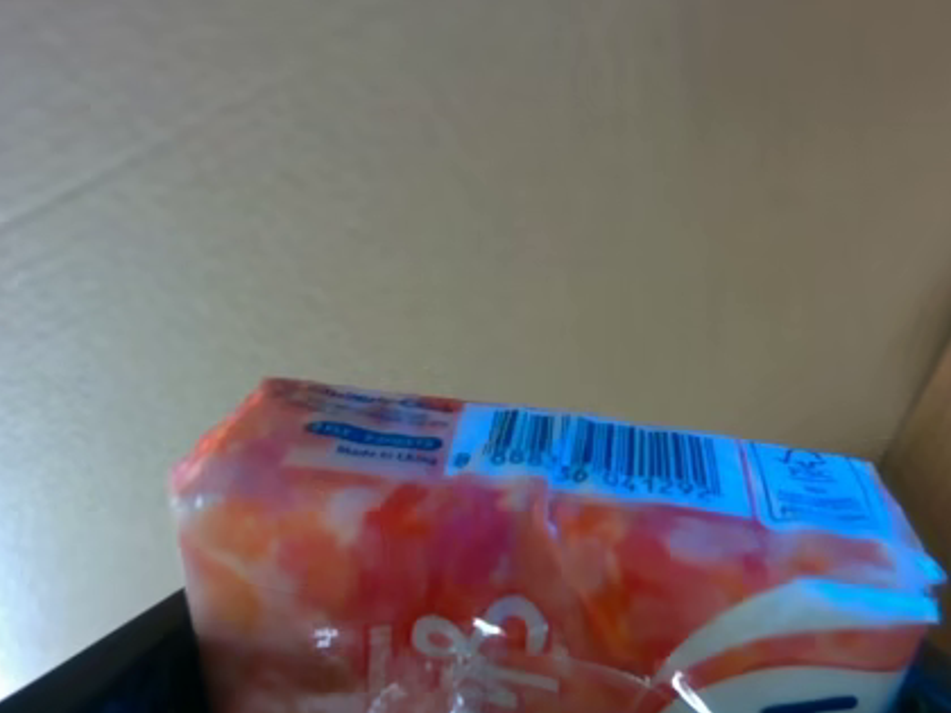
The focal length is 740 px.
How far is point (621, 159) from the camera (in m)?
0.237
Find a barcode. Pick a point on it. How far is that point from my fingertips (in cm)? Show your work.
Where the fingertips would meet: pixel (516, 607), depth ≈ 9.5 cm
Barcode: pixel (639, 460), depth ≈ 7.2 cm
Ahead = object depth − fingertip depth = 7.2 − 9.5 = -2.3 cm
Right of the fingertips ≈ 1.2 cm
Down from the fingertips ≈ -2.3 cm
Straight-line distance = √(ahead² + right² + down²) = √((-2.3)² + 1.2² + (-2.3)²) = 3.5 cm
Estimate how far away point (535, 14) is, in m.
0.178
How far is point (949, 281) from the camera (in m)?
0.431
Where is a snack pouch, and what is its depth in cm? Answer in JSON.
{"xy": [487, 573], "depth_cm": 6.4}
